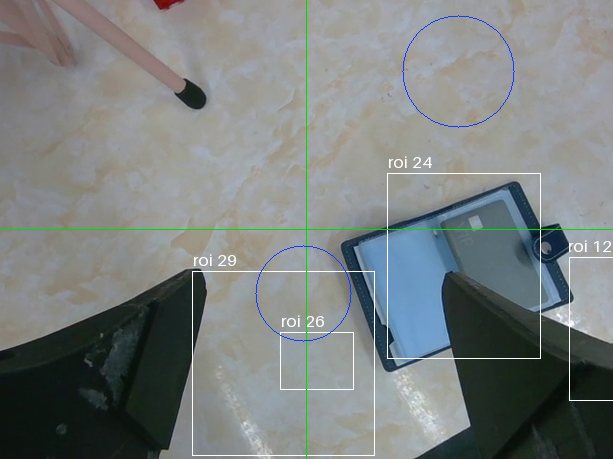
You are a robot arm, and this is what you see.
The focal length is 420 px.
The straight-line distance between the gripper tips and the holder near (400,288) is 17 cm.
